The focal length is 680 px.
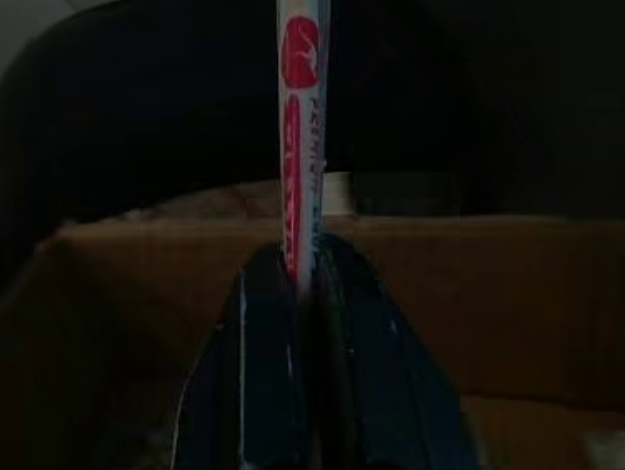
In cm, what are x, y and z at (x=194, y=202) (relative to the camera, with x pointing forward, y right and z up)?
(56.2, -9.9, 2.7)

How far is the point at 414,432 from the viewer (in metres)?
0.072

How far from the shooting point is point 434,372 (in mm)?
82

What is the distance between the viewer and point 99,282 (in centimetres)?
53.0

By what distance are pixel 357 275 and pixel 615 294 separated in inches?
14.80

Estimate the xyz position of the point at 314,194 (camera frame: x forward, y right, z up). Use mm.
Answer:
(93, 0, 6)

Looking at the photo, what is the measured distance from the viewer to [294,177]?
3.66 inches

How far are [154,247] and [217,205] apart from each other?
7.9cm

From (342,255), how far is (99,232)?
0.445 meters

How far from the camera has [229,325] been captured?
84 mm

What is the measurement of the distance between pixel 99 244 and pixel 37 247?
0.210 feet

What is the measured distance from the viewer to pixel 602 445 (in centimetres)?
44.7

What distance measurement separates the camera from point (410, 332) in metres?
0.088

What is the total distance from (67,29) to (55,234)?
17.0 centimetres

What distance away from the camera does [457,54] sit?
1.729 ft

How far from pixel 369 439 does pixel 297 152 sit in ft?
0.127

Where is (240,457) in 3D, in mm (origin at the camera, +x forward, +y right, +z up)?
(68, -7, -21)

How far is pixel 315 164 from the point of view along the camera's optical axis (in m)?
0.093
